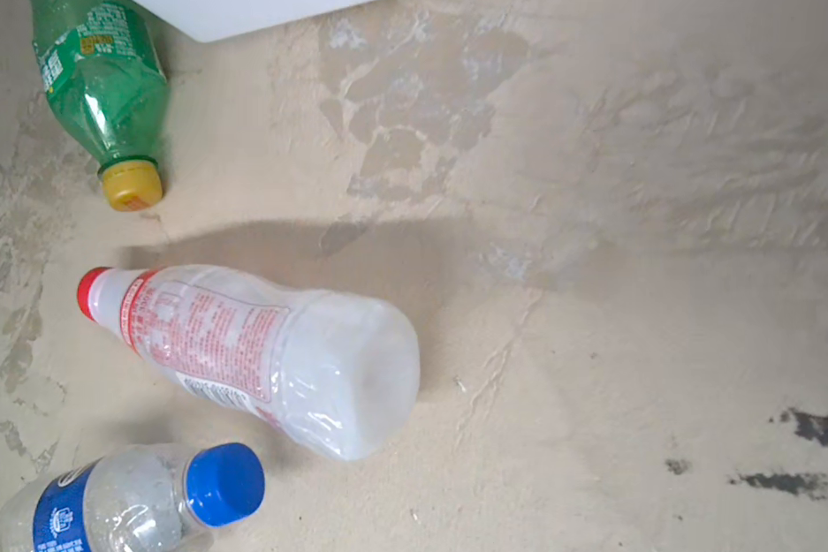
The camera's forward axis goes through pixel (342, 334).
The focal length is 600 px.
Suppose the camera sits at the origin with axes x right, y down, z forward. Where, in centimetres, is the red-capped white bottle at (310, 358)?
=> (-1.0, 0.6, 19.9)
